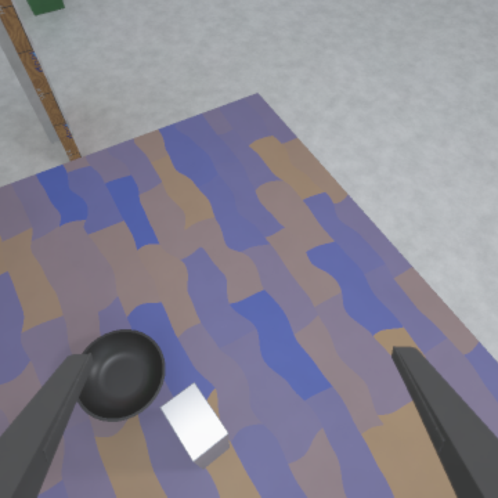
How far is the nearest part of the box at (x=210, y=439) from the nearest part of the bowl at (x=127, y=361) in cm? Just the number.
3.3
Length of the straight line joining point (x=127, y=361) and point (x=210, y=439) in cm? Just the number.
18.1
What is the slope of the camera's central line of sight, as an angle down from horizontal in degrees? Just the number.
59
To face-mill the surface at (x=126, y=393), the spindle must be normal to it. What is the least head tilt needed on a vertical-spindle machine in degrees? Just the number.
2
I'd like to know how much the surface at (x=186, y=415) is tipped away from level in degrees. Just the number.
0
